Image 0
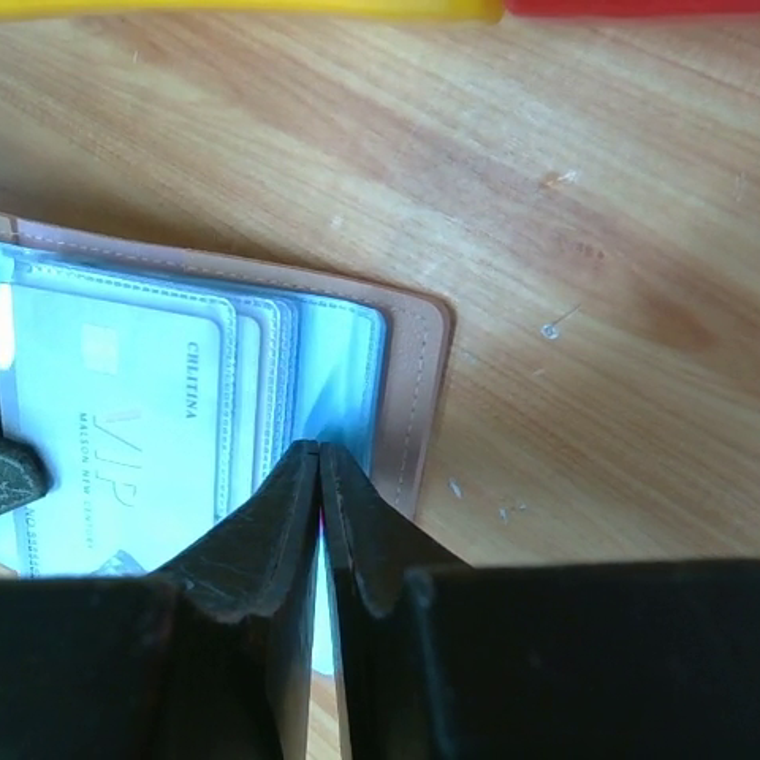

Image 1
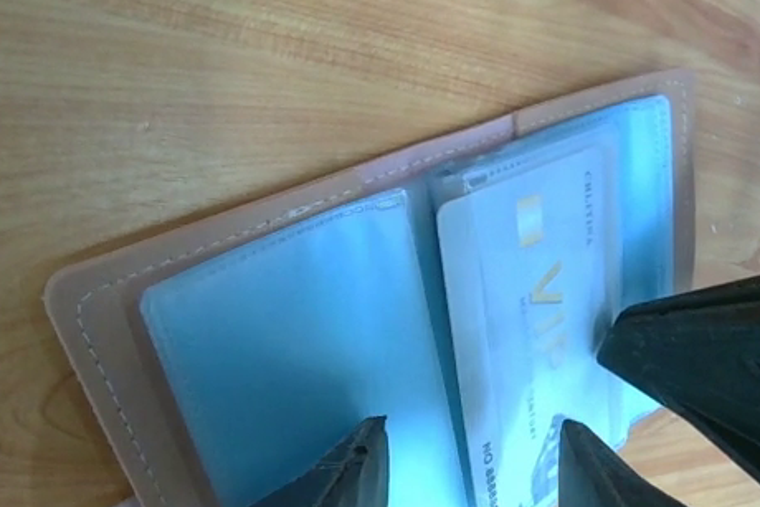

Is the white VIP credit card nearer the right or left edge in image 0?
Left
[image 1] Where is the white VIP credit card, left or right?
Right
